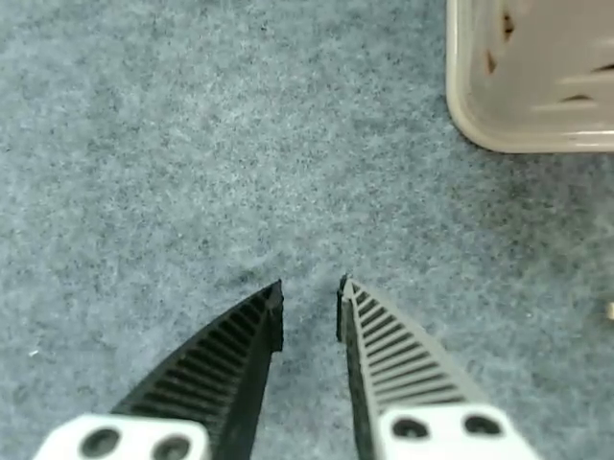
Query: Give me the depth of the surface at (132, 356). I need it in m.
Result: 0.139
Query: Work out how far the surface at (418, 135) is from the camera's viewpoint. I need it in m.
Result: 0.129
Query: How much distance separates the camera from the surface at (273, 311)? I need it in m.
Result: 0.114
